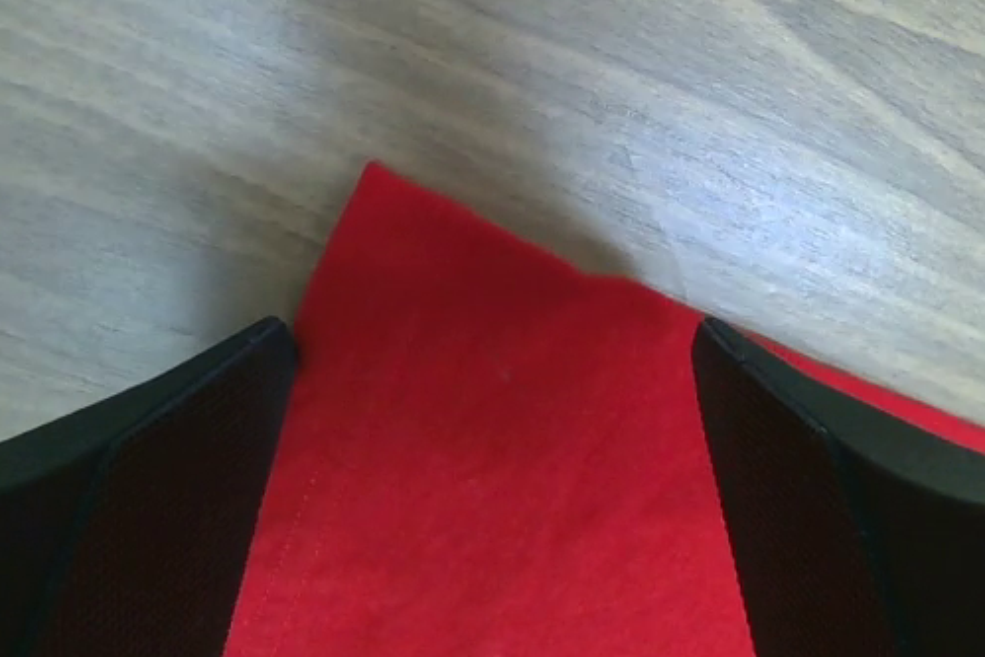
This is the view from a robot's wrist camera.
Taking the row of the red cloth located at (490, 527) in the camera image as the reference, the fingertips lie above it.
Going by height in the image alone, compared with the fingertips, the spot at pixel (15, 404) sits lower.
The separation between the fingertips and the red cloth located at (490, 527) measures 2.1 inches.
